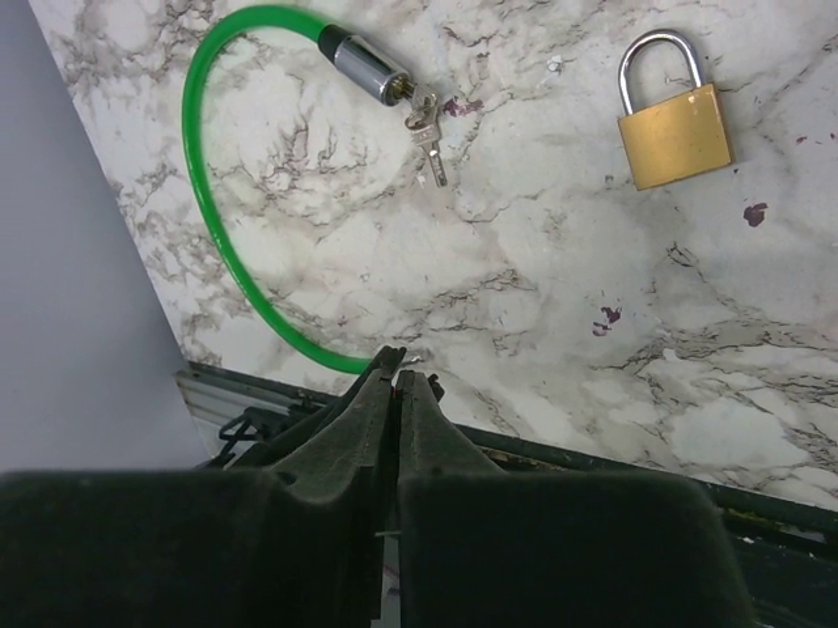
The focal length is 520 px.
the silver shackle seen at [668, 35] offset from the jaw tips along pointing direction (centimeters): 12
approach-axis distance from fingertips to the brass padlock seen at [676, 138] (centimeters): 10
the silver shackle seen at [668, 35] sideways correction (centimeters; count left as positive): -10
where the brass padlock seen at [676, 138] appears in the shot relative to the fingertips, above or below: above
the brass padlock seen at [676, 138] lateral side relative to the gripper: right
